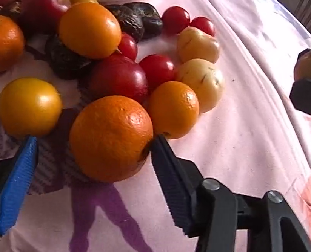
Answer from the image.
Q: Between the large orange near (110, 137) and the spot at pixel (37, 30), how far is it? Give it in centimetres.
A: 11.0 cm
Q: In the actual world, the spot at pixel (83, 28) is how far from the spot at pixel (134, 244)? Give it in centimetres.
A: 13.2 cm
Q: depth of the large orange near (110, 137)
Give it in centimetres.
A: 10.8 cm
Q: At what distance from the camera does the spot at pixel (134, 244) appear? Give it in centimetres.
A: 12.3 cm
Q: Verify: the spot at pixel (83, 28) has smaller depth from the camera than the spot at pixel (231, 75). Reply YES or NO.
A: YES
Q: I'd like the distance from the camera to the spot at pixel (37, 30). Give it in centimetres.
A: 14.8 cm
